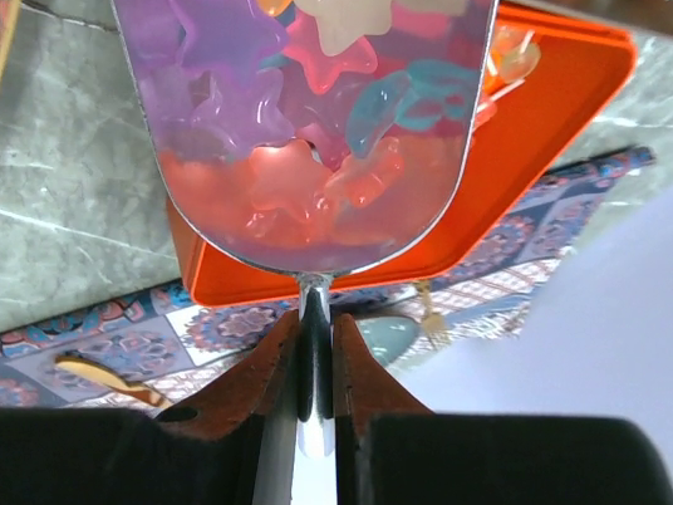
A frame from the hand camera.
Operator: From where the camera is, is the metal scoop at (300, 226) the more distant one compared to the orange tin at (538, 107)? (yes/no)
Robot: no
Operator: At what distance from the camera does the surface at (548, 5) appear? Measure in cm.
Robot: 17.4 centimeters
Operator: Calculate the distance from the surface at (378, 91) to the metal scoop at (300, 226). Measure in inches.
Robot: 1.3 inches
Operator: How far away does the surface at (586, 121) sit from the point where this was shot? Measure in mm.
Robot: 245 millimeters
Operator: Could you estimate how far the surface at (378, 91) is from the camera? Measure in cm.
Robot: 10.0 centimeters
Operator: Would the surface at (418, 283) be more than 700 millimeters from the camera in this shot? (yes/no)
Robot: no
